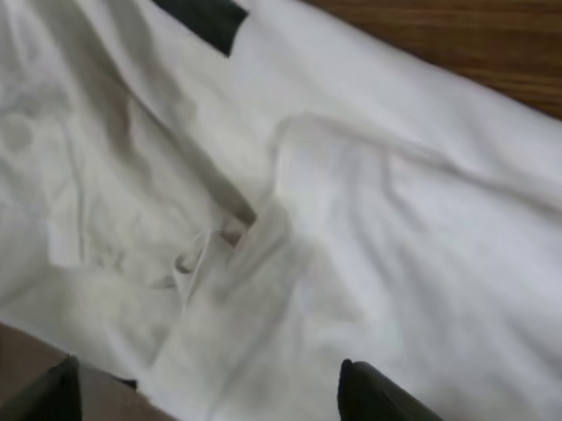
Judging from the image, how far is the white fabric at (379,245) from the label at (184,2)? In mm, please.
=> 135 mm
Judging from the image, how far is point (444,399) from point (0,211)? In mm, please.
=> 242 mm
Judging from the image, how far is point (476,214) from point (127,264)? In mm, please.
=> 152 mm
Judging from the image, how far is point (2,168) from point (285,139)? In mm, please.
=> 167 mm
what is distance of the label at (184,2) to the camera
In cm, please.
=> 19.8 cm
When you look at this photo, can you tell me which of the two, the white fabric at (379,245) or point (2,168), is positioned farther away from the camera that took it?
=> Point (2,168)
